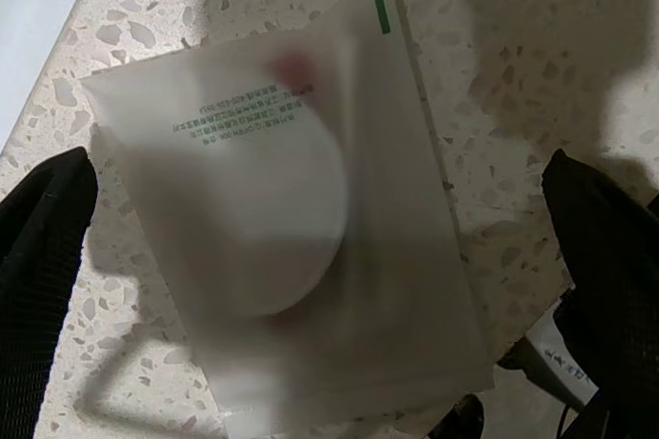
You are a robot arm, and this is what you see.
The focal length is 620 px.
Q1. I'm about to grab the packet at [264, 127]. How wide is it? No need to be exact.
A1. about 0.07 m

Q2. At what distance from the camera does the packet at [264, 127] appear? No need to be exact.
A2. about 0.12 m

